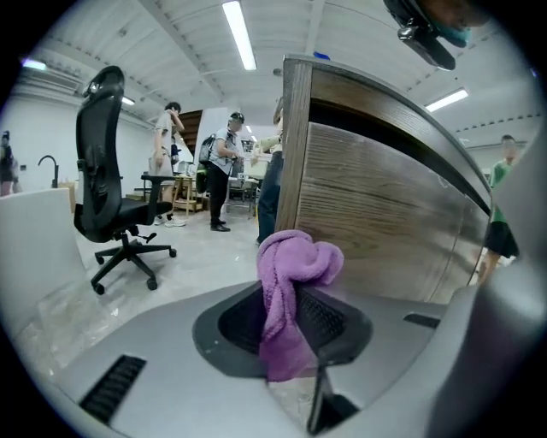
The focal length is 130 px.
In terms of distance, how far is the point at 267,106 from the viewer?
256.3 centimetres

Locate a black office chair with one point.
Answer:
(112, 170)

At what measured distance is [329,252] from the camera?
9.8cm

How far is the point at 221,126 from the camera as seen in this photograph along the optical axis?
262.8cm

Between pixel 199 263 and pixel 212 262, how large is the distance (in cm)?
10.1

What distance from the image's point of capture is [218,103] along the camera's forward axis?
2.386 m

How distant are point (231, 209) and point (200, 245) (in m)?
1.695

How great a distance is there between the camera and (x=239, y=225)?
2007mm

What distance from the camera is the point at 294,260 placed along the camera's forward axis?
0.300 ft

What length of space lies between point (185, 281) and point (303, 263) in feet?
2.952

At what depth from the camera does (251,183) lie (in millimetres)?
2480

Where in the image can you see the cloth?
(291,291)

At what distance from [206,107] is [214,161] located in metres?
2.524

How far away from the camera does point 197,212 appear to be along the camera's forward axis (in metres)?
2.454

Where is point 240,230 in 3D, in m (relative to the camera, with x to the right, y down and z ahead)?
(-0.491, 0.174, 1.767)

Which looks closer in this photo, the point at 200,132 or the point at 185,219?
the point at 185,219

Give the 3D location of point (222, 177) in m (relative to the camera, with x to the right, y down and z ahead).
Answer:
(-0.703, -0.540, 1.599)

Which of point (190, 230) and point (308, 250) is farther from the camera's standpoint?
point (190, 230)

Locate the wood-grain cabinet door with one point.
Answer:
(385, 214)
